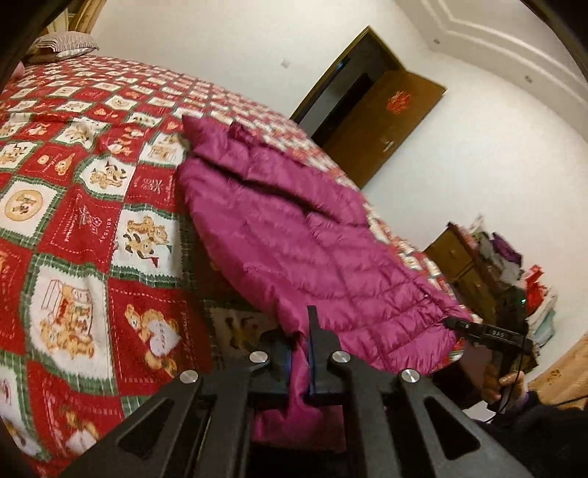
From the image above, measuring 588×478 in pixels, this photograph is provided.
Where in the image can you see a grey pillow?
[63,44]

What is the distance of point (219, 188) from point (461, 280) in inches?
61.13

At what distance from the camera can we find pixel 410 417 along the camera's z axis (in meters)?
0.050

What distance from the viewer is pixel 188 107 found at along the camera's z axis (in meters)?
0.486

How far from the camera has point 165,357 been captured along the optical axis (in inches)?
5.22

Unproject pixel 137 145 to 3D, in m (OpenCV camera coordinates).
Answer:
(-0.256, -0.171, 0.268)

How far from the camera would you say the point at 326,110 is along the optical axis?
11.543 ft

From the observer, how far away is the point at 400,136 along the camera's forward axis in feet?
7.009

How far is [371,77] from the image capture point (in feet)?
9.018

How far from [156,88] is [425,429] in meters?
0.867

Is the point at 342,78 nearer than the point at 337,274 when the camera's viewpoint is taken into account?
No

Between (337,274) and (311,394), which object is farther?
(337,274)

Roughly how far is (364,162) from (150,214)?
2.680 m

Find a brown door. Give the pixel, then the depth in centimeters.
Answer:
[386, 121], 226.1 centimeters

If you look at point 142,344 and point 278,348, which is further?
point 142,344

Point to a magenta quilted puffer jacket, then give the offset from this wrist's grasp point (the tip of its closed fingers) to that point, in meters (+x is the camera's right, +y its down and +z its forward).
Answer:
(294, 235), offset (-0.003, -0.055, 0.141)

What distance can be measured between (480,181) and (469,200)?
0.776ft

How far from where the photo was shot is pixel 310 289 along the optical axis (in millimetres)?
225

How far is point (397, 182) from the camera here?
2.239 meters

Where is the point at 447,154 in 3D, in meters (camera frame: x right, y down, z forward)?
(1.549, -1.009, 1.816)
